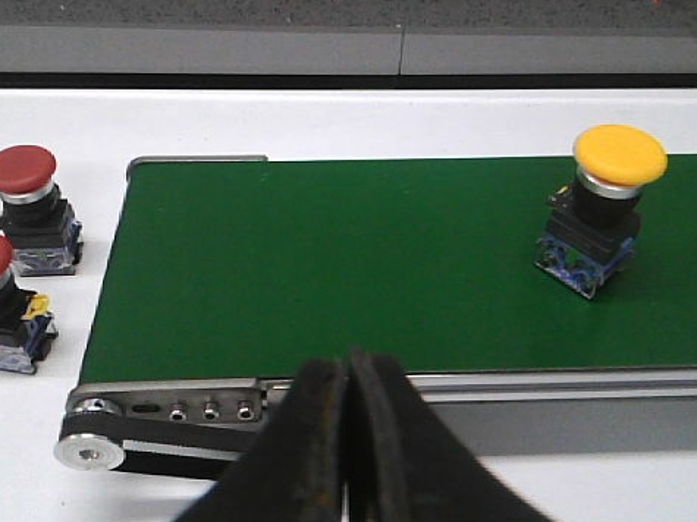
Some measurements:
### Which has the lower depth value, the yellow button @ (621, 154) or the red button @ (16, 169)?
Pretty sure it's the yellow button.

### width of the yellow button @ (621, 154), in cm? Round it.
Around 4 cm across.

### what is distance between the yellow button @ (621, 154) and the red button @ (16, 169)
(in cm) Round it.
31 cm

